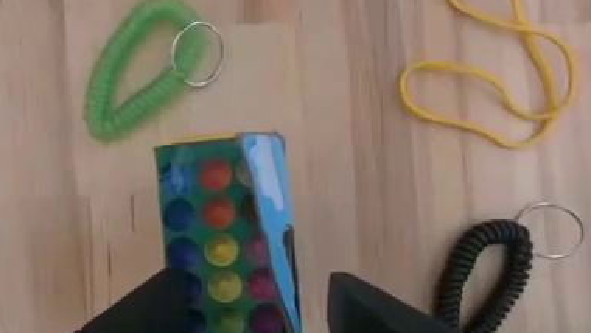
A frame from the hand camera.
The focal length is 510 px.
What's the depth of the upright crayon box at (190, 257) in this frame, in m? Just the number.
0.100

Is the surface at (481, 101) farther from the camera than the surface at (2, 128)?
Yes

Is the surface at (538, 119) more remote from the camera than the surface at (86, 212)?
Yes

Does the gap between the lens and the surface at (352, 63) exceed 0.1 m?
Yes

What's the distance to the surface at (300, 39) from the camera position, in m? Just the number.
0.213

